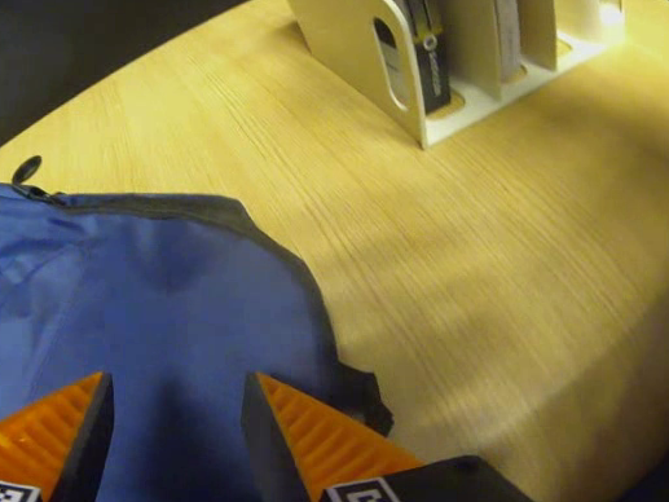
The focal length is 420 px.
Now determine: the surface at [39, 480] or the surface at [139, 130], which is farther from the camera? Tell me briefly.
My answer is the surface at [139, 130].
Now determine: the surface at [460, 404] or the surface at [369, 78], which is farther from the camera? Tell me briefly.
My answer is the surface at [369, 78].
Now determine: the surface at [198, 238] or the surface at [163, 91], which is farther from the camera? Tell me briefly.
My answer is the surface at [163, 91].
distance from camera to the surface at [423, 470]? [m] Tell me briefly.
Depth: 0.088 metres.
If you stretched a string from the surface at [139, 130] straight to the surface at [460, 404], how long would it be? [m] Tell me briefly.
About 0.455 metres, straight-line.
